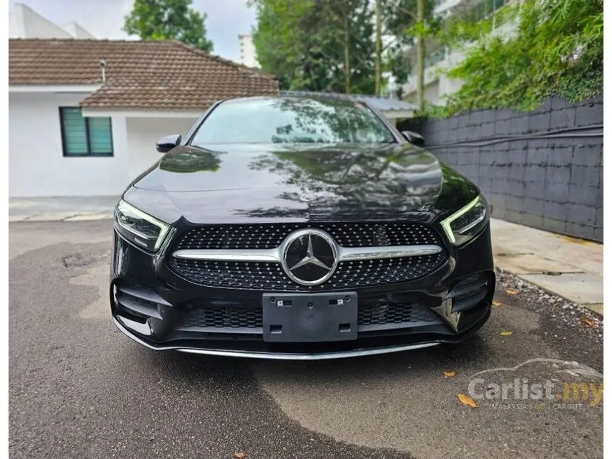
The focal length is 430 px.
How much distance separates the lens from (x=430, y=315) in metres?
1.85

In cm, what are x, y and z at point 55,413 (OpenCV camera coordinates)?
(-102, 75, 176)

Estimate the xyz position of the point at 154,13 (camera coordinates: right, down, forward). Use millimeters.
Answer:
(-9257, -13243, 26391)

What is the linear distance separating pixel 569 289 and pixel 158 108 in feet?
26.1

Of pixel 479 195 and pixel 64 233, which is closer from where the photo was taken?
pixel 479 195

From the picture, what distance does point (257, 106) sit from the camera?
3379 mm

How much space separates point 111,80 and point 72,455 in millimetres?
9922

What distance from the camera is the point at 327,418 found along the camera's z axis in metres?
1.71

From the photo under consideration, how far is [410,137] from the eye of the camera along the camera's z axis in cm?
326

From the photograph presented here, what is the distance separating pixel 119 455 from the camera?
151 centimetres

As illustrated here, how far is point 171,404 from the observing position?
1.81 metres

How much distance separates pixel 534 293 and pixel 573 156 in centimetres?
229

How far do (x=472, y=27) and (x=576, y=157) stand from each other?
4350 mm

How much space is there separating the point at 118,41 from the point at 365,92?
1160 cm

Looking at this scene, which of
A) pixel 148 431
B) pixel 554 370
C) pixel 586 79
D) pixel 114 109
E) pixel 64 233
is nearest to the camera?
pixel 148 431

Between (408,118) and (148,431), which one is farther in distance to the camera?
(408,118)

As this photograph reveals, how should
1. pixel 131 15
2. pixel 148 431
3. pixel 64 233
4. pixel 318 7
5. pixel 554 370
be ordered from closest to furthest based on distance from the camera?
pixel 148 431
pixel 554 370
pixel 64 233
pixel 318 7
pixel 131 15

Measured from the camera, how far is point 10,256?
454 centimetres

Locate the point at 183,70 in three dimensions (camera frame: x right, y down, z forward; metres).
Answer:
(-2.96, -3.82, 10.38)

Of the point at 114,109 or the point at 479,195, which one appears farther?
the point at 114,109

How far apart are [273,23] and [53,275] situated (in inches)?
735

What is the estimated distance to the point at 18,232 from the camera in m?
5.98

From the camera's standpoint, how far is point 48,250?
481 cm
